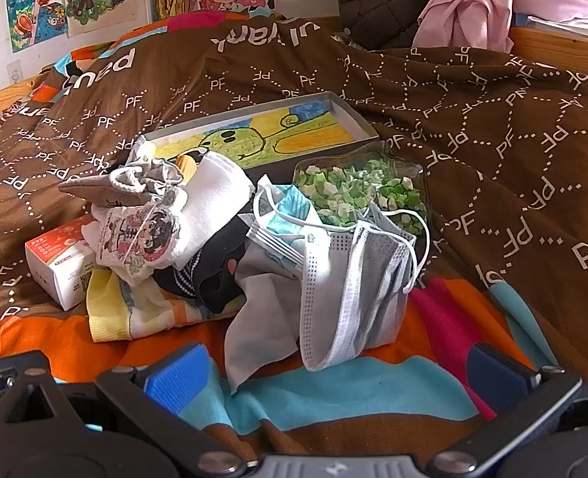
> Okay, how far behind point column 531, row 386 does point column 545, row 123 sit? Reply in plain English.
Just about 27.7cm.
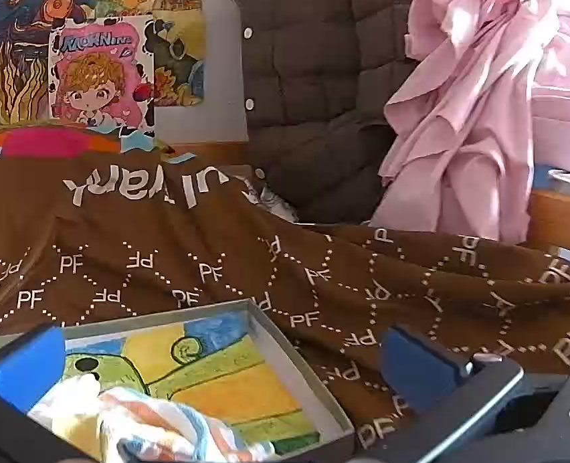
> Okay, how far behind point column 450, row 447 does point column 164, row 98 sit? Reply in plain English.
Just about 105.8cm.
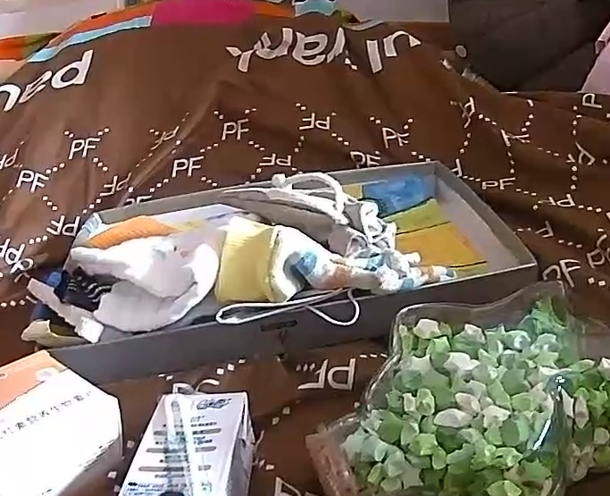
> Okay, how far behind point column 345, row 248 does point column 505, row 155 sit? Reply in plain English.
Just about 22.7cm.
